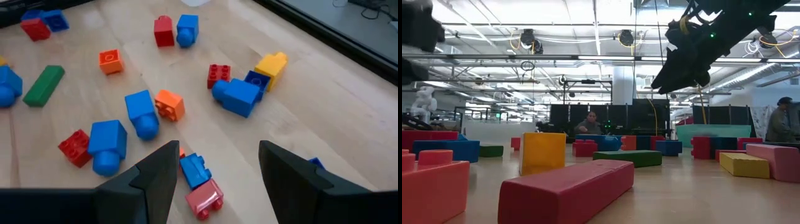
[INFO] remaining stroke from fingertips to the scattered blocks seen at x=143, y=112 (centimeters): 13.3
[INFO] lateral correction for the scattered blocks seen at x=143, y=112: left
